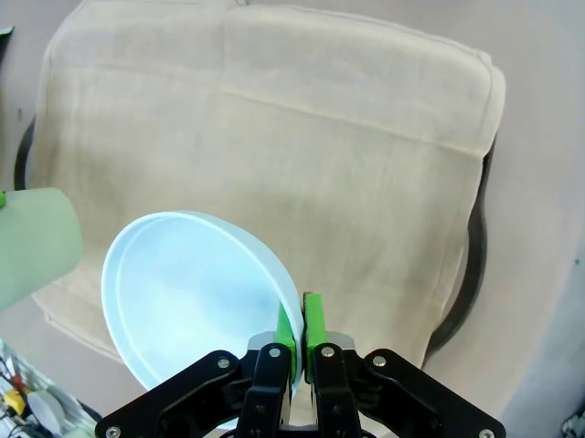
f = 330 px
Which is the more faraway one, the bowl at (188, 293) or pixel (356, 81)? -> pixel (356, 81)
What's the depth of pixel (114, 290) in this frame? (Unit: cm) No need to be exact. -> 17 centimetres
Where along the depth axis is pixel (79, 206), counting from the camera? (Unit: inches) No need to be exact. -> 11 inches
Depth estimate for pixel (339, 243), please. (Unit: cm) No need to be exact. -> 23 centimetres
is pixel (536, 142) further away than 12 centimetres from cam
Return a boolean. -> true
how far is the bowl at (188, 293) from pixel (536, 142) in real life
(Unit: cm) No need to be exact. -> 26 centimetres
